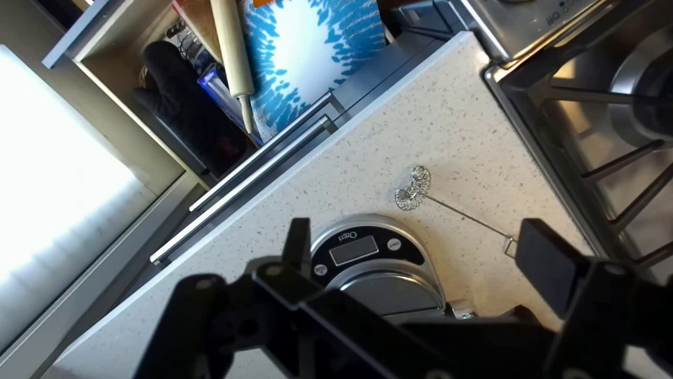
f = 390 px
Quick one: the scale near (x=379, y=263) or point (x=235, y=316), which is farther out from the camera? The scale near (x=379, y=263)
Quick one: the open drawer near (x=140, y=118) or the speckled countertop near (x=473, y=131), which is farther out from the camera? The open drawer
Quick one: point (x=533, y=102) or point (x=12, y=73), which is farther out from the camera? Point (x=12, y=73)
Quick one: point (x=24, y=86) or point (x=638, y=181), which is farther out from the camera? Point (x=24, y=86)
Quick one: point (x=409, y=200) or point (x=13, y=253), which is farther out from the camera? Point (x=13, y=253)
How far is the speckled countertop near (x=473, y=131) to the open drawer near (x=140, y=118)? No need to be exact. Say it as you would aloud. Eight hundred sixty-two millimetres
